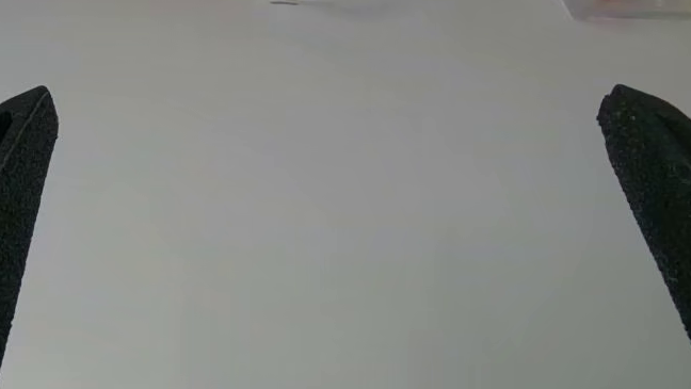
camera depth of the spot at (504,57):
0.467 metres
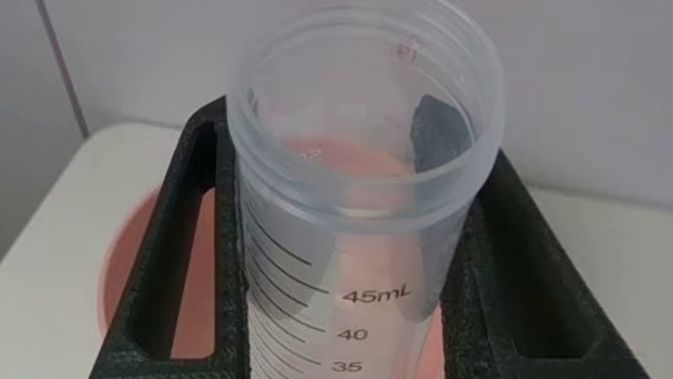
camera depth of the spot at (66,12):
0.419 metres
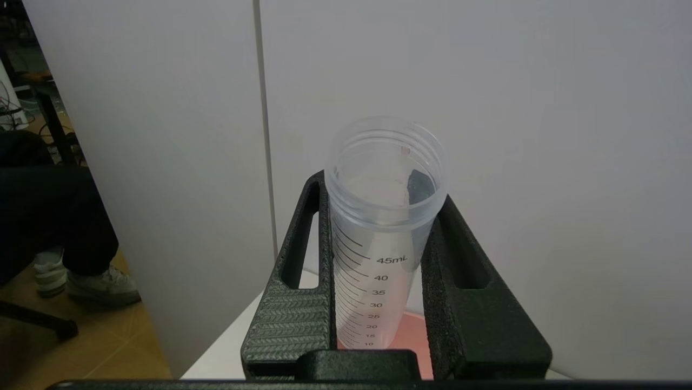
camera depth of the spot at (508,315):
0.071 metres
